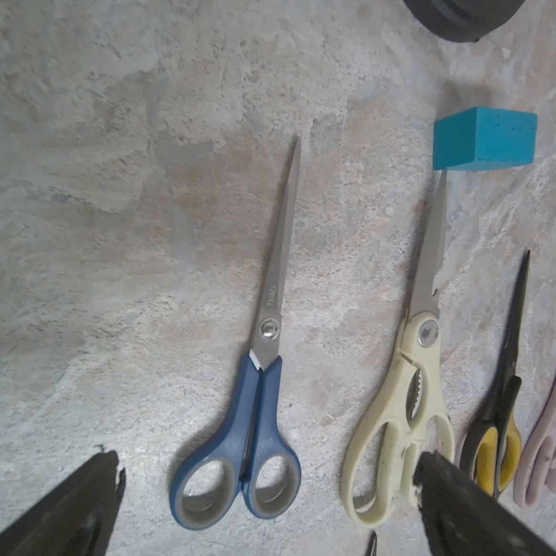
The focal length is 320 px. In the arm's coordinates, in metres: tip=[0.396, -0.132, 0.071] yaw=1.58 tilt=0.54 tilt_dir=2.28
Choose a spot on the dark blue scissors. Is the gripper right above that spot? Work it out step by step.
Dark blue scissors: at (245, 441)
Where the gripper would land: (217, 383)
Error right in the image ≈ 0.011 m
Error up in the image ≈ -0.025 m
Image right, in the arm's axes = (cos(yaw), sin(yaw)) = (cos(1.58), sin(1.58)) = (-0.009, 1.000)
Image up, in the arm's axes = (-sin(yaw), cos(yaw)) = (-1.000, -0.009)
Move = error right × image right + error up × image up = 0.011 × (-0.009, 1.000) + (-0.025) × (-1.000, -0.009) = (0.025, 0.011) m
Target = tip + move = (0.396, -0.132) + (0.025, 0.011) = (0.421, -0.121) m
Distance to move = √(0.025² + 0.011²) = 0.027 m
Lined up (within 0.02 m)? 0.027 ≥ 0.02, so no
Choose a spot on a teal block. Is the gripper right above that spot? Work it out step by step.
Teal block: at (485, 138)
Where the gripper would land: (217, 383)
Error right in the image ≈ 0.130 m
Error up in the image ≈ 0.108 m
Image right, in the arm's axes = (cos(yaw), sin(yaw)) = (cos(1.58), sin(1.58)) = (-0.009, 1.000)
Image up, in the arm's axes = (-sin(yaw), cos(yaw)) = (-1.000, -0.009)
Move = error right × image right + error up × image up = 0.130 × (-0.009, 1.000) + 0.108 × (-1.000, -0.009) = (-0.109, 0.129) m
Target = tip + move = (0.396, -0.132) + (-0.109, 0.129) = (0.287, -0.003) m
Distance to move = √((-0.109)² + 0.129²) = 0.169 m
Lined up (within 0.02 m)? 0.169 ≥ 0.02, so no
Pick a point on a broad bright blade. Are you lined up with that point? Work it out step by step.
Broad bright blade: at (424, 296)
Where the gripper would land: (217, 383)
Error right in the image ≈ 0.118 m
Error up in the image ≈ 0.031 m
Image right, in the arm's axes = (cos(yaw), sin(yaw)) = (cos(1.58), sin(1.58)) = (-0.009, 1.000)
Image up, in the arm's axes = (-sin(yaw), cos(yaw)) = (-1.000, -0.009)
Move = error right × image right + error up × image up = 0.118 × (-0.009, 1.000) + 0.031 × (-1.000, -0.009) = (-0.032, 0.118) m
Target = tip + move = (0.396, -0.132) + (-0.032, 0.118) = (0.364, -0.014) m
Distance to move = √((-0.032)² + 0.118²) = 0.122 m
Lined up (within 0.02 m)? 0.122 ≥ 0.02, so no
